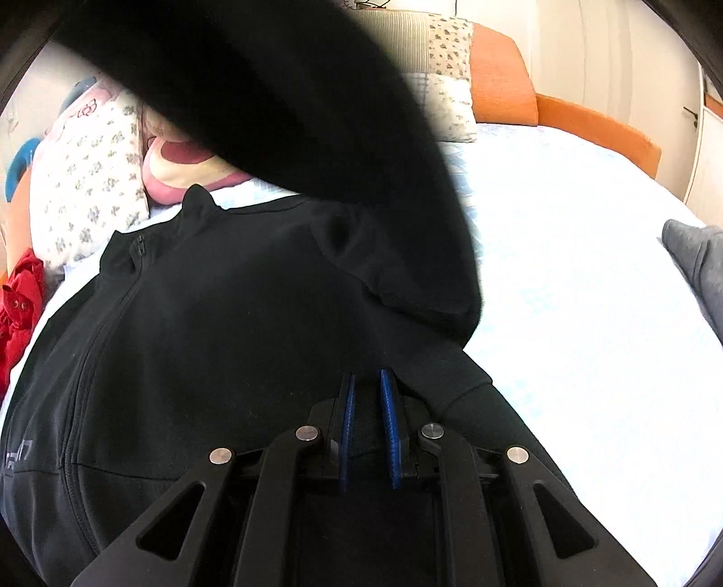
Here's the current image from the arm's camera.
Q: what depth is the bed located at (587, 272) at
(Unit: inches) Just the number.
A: 6.0
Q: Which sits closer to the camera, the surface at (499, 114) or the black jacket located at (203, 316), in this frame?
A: black jacket located at (203, 316)
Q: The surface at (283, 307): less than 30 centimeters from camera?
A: yep
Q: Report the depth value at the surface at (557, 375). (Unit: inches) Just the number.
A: 4.4
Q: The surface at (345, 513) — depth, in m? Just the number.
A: 0.075
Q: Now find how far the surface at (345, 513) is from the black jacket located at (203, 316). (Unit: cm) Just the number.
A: 13.9
